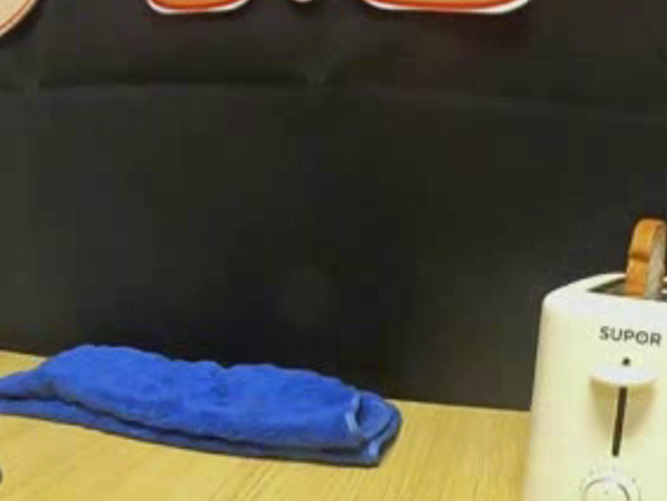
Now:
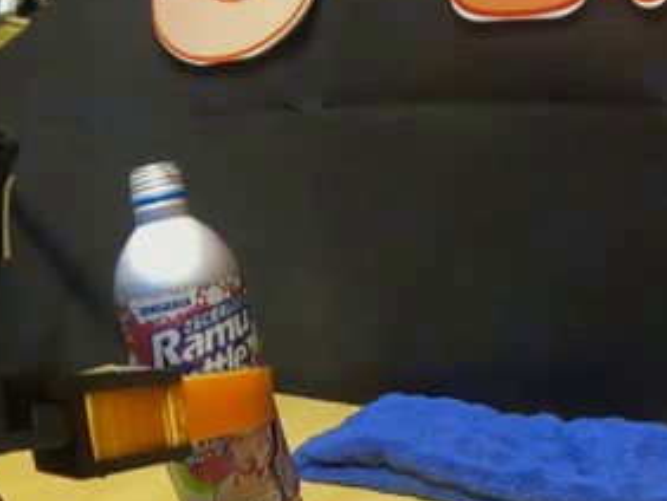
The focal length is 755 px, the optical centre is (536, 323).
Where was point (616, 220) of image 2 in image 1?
[263, 189]
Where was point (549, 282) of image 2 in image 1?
[209, 245]
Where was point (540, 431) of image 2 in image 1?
[198, 374]
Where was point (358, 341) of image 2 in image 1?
[54, 295]
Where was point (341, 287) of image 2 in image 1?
[46, 252]
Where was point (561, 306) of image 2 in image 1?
[219, 266]
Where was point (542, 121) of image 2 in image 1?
[209, 101]
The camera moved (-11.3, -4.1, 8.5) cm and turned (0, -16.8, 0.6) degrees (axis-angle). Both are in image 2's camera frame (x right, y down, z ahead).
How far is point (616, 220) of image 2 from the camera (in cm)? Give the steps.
Match in image 1: (263, 189)
Lens distortion: too large to triangulate
Estimated depth ≈ 58.8 cm
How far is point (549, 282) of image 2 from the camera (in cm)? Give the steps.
Match in image 1: (209, 245)
Lens distortion: too large to triangulate
Estimated depth ≈ 62.5 cm
